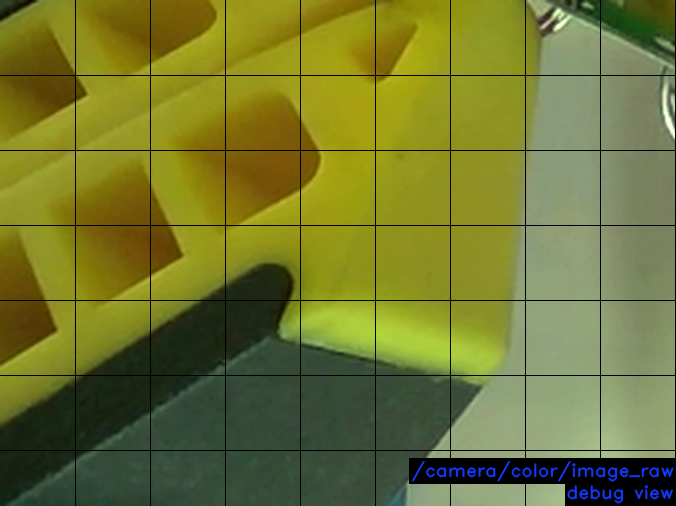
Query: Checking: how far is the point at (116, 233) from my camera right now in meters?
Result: 0.09 m
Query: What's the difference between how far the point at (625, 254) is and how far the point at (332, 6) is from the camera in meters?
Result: 0.28 m
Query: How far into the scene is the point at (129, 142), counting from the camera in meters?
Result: 0.09 m
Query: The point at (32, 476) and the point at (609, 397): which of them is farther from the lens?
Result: The point at (609, 397)
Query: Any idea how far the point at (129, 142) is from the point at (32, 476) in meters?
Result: 0.03 m
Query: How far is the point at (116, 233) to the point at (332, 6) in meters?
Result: 0.03 m
